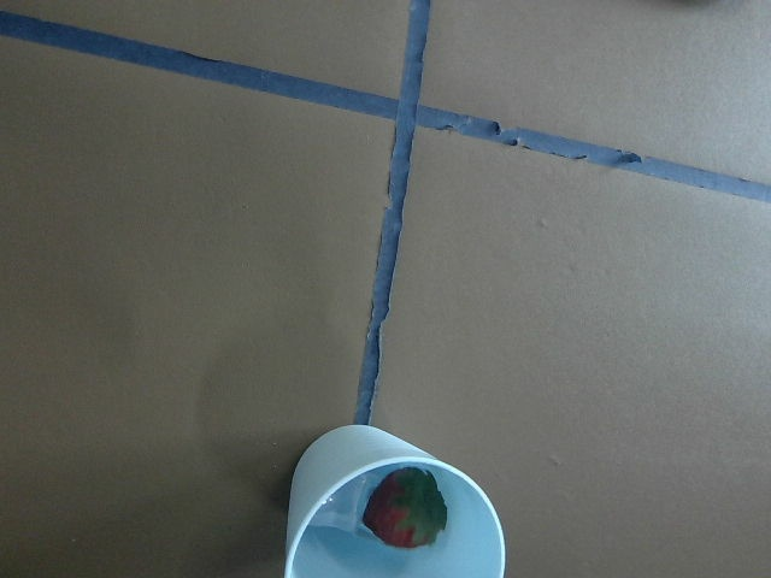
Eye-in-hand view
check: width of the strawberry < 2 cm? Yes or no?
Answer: No.
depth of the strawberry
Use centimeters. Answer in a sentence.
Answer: The strawberry appears at a camera distance of 25.0 cm.
